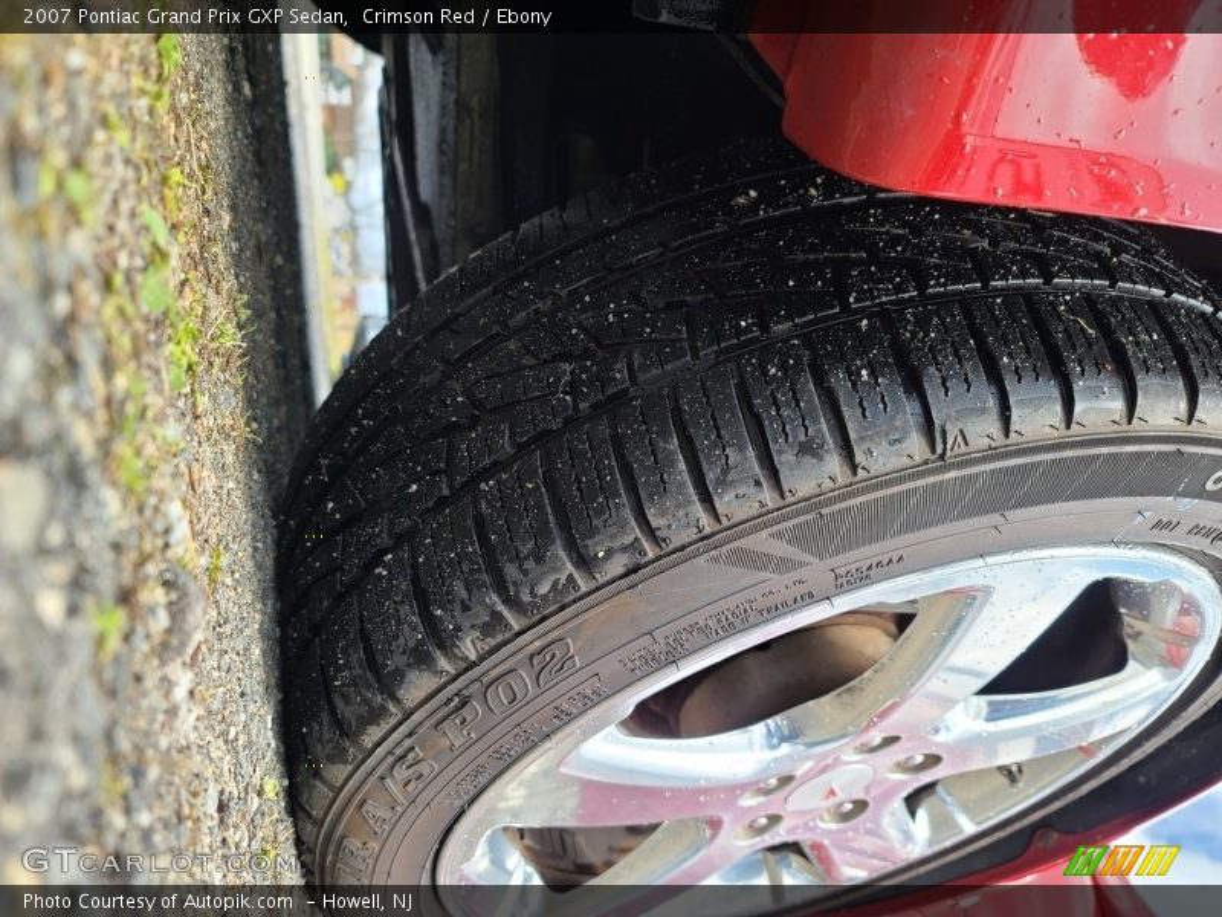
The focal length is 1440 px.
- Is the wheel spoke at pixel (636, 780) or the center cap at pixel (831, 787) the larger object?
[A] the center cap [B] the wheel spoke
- B
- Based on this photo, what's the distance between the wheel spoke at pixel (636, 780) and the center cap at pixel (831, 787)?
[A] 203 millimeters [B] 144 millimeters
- B
